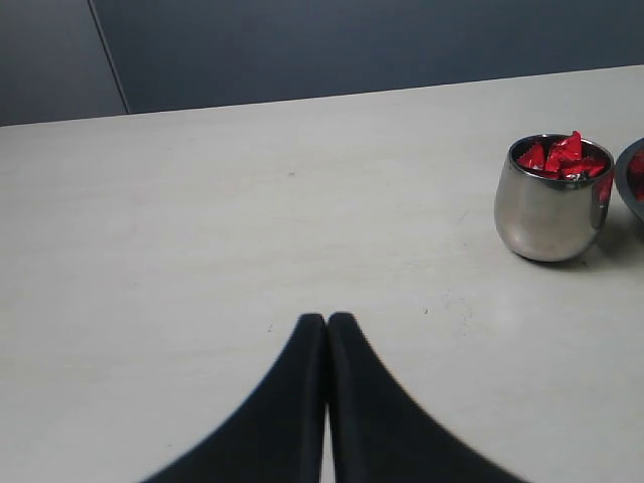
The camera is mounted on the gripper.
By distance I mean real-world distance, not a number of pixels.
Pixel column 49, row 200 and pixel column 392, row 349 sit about 40.3 cm from each other.
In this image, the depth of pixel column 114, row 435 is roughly 29.8 cm.
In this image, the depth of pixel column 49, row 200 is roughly 53.0 cm.
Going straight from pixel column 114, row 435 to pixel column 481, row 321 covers 24.7 cm.
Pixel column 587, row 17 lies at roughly 91.9 cm from the camera.
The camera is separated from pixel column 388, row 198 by 48.3 cm.
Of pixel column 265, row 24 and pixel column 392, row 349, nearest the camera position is pixel column 392, row 349.
